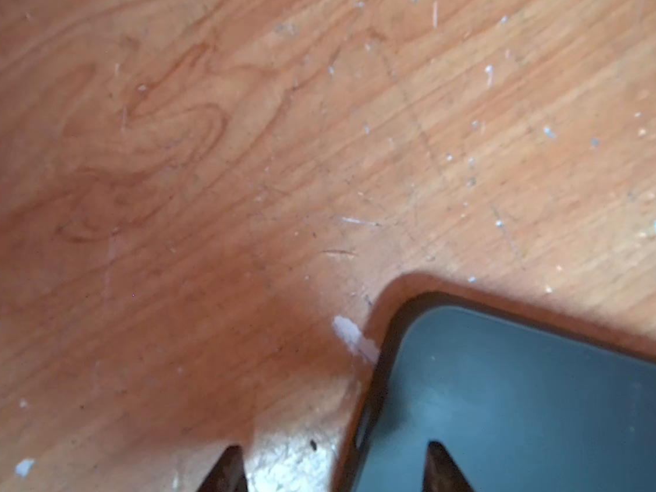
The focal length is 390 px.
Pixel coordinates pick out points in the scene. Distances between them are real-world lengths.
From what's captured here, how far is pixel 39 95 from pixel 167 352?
0.204 ft

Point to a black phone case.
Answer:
[575,450]

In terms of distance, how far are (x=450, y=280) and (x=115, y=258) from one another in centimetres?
8.5

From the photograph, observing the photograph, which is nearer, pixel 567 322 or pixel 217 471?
pixel 217 471

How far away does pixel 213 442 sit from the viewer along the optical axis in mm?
104

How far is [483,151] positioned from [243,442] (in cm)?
9.6

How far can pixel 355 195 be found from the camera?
100mm

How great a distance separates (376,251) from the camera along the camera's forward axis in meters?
0.103

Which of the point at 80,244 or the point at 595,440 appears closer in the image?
the point at 80,244

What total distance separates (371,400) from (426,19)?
9.2cm

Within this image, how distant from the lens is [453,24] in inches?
3.82

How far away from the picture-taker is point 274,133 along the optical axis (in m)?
0.095

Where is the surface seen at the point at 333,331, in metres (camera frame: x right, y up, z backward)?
(0.002, -0.021, -0.104)

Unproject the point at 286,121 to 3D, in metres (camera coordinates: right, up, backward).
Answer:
(-0.010, 0.028, -0.095)

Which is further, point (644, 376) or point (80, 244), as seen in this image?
point (644, 376)

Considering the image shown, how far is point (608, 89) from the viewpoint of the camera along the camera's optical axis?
10.6 centimetres

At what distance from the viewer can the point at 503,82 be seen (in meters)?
0.101

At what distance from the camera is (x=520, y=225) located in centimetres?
10.8
